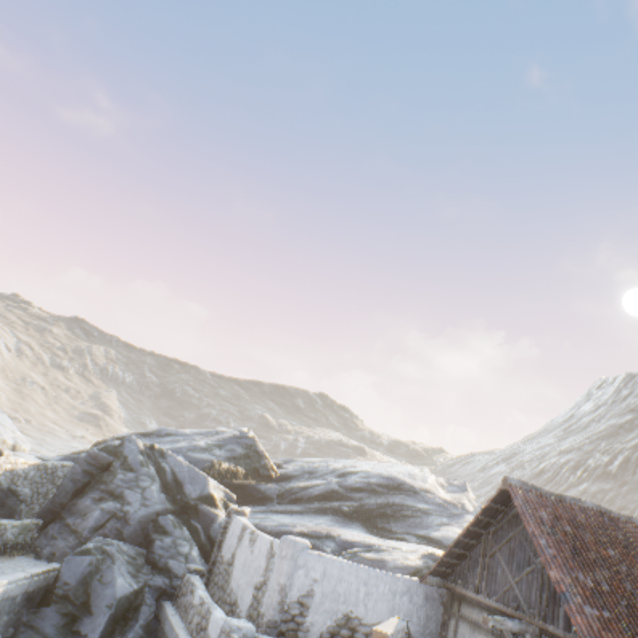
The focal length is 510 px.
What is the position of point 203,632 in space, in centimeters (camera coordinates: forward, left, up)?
(1621, 297, -864)

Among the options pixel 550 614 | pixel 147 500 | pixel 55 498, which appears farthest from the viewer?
pixel 55 498

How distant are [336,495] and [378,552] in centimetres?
854

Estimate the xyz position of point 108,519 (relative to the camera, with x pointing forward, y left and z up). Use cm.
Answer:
(2194, 761, -743)

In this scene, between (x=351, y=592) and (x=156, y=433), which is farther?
(x=156, y=433)

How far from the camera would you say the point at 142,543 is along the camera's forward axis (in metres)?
21.8

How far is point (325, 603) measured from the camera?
15374 mm

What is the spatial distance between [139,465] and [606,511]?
18.5 metres

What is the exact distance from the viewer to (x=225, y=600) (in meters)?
18.2

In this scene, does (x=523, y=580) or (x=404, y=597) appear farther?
(x=404, y=597)

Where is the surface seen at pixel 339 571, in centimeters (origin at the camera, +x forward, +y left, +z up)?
(1563, -80, -706)

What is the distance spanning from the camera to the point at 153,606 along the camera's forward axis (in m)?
19.9

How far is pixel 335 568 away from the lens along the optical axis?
15623 mm

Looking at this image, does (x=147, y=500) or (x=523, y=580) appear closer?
(x=523, y=580)

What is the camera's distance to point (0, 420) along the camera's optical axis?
30.7 metres

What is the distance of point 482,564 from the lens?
14507mm

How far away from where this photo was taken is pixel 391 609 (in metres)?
15.7

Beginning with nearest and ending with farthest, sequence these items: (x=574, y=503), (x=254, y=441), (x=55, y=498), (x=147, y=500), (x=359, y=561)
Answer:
1. (x=574, y=503)
2. (x=359, y=561)
3. (x=147, y=500)
4. (x=55, y=498)
5. (x=254, y=441)

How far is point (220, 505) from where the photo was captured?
24.8 m

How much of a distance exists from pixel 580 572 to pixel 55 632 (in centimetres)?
1632

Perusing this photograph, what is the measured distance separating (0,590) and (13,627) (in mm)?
2471

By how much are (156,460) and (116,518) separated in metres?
3.48

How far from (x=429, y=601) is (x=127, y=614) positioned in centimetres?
1031
